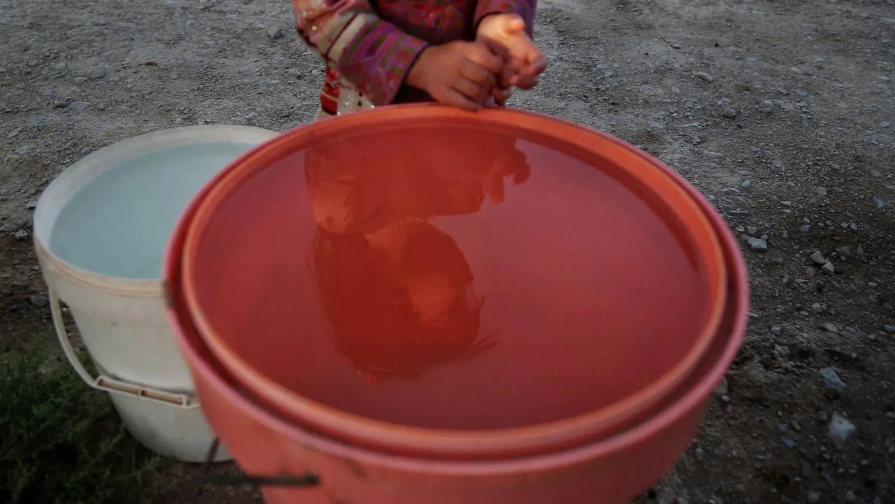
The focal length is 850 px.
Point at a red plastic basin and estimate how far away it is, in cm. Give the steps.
Position in the image: (456, 280)
Edge pixels: (183, 266), (724, 293)
Size in pixels = √((724 − 183)² + (293 − 266)²) = 542 px
True size ≈ 40.2 cm
Depth = focal length × true size ÷ size in pixels = 850 × 40.2 ÷ 542 = 63.0 cm
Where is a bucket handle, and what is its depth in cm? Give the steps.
Position in the image: (107, 380)
Edge pixels: (53, 325), (187, 409)
Size in pixels = √((187 − 53)² + (409 − 325)²) = 158 px
True size ≈ 14.6 cm
Depth = focal length × true size ÷ size in pixels = 850 × 14.6 ÷ 158 = 78.5 cm
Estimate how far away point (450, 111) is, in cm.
72.9
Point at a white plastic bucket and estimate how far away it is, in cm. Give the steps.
Position in the image: (125, 271)
Edge pixels: (131, 139), (139, 441)
Size in pixels = √((139 − 131)² + (441 − 139)²) = 302 px
True size ≈ 29.6 cm
Depth = focal length × true size ÷ size in pixels = 850 × 29.6 ÷ 302 = 83.3 cm
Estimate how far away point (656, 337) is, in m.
0.59
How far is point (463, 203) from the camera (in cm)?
70.1
